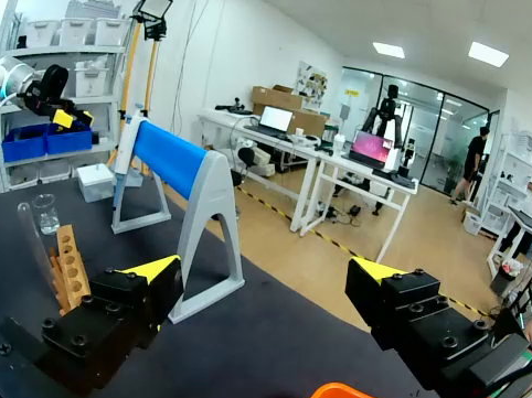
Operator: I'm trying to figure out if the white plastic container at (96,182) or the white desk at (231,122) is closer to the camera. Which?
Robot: The white plastic container.
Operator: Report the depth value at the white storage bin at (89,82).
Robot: Roughly 129.7 cm.
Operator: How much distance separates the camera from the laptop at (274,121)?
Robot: Roughly 226.1 cm.
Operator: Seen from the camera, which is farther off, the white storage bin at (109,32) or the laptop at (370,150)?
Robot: The laptop.
